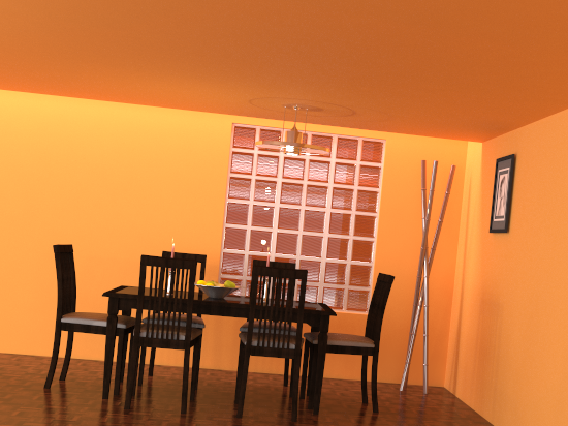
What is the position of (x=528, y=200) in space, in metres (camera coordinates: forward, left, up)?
(4.91, -1.33, 0.07)

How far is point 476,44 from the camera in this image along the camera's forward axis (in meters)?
3.31

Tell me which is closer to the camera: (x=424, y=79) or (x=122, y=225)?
(x=424, y=79)

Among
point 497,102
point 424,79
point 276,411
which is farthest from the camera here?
point 276,411

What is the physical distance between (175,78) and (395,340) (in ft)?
8.73

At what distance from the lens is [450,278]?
6469mm

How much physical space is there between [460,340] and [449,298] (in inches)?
16.9

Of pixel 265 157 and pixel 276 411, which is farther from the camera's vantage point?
pixel 265 157

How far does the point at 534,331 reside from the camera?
180 inches

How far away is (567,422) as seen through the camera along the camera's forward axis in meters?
3.97

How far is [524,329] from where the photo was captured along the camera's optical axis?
4740 millimetres

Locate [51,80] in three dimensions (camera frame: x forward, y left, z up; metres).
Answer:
(5.32, 1.30, 0.74)

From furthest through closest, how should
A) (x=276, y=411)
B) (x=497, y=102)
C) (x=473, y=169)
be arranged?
(x=473, y=169)
(x=276, y=411)
(x=497, y=102)

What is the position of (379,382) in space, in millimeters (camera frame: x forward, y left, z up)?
(6432, -678, -1201)

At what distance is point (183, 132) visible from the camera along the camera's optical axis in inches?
253

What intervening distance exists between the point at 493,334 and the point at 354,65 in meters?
2.14

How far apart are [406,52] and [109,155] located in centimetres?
329

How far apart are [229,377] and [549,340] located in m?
2.44

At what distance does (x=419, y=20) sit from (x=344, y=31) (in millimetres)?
367

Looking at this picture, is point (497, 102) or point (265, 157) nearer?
point (497, 102)

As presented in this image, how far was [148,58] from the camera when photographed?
4313mm

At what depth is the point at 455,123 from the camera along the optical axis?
533 centimetres

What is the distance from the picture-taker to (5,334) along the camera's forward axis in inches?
250
